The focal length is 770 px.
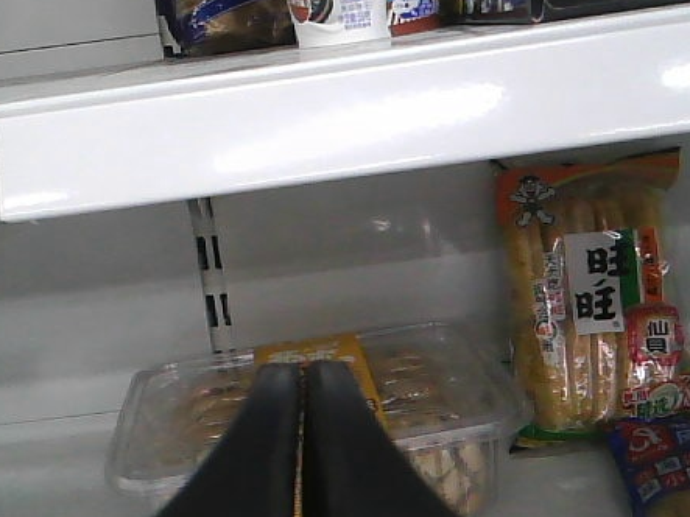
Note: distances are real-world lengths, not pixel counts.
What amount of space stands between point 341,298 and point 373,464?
527mm

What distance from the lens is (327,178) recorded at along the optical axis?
198 millimetres

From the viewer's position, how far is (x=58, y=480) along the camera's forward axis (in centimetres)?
58.5

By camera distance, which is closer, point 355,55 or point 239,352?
point 355,55

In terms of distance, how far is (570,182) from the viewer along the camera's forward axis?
550mm

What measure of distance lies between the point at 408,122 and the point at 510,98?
0.087ft

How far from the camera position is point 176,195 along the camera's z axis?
0.642ft

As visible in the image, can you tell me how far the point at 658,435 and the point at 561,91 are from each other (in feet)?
1.189

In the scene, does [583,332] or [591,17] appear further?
[583,332]

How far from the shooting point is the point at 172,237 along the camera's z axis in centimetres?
59.6

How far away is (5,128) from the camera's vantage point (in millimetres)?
194

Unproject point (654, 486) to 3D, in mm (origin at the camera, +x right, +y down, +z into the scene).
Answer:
(174, 129, 451)

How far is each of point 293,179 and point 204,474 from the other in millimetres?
123

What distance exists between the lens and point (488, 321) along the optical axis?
616 mm

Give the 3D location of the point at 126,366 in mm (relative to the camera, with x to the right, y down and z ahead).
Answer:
(-179, 89, 623)

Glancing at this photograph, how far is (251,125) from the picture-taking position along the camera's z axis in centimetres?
19.6

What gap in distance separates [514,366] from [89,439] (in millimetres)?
349

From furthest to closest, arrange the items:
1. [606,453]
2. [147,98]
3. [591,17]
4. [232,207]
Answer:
[232,207]
[606,453]
[591,17]
[147,98]

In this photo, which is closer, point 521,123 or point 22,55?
point 521,123

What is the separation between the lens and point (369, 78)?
0.644 ft

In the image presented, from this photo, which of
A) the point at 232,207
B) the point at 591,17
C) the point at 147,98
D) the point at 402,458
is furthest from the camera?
the point at 232,207

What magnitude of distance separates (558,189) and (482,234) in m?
0.075

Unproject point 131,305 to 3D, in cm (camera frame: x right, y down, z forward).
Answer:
(-17.2, 3.9, 60.8)
